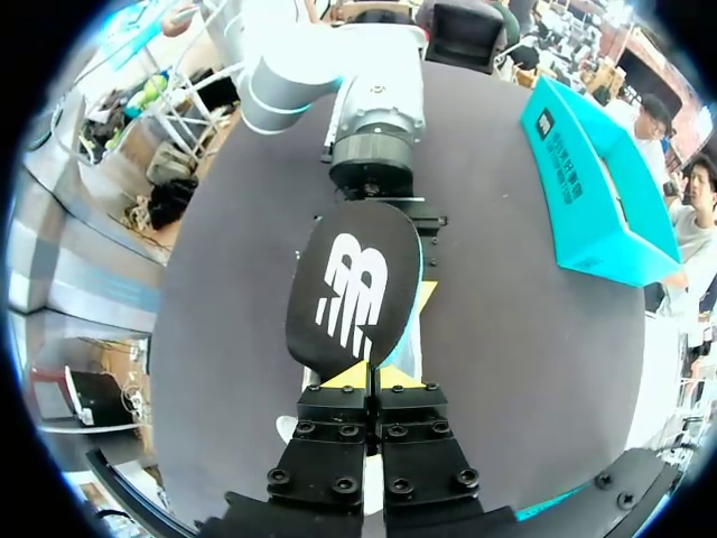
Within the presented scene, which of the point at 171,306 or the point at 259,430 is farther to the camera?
the point at 171,306

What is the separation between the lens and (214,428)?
22.9 centimetres

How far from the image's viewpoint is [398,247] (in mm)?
119

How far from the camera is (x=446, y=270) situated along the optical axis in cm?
28.5

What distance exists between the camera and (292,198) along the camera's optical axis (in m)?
0.321

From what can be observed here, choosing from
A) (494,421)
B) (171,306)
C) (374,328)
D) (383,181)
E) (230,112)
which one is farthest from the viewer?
(230,112)

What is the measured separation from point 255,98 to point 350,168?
7.82 inches

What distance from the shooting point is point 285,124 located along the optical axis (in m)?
0.262

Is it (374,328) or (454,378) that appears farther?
(454,378)

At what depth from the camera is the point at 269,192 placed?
0.327 m

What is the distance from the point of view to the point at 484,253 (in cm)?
28.9

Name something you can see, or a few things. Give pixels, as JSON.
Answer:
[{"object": "white logo", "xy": [353, 286]}]

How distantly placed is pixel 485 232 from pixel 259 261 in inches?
12.34

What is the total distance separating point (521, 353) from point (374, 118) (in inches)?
12.81

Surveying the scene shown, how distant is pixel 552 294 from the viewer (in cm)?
27.0

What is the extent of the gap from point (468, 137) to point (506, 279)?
266 millimetres

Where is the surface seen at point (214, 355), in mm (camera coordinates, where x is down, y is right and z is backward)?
(112, -222, -260)

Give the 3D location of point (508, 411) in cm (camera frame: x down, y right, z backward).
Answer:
(17.5, 17.3, -23.1)
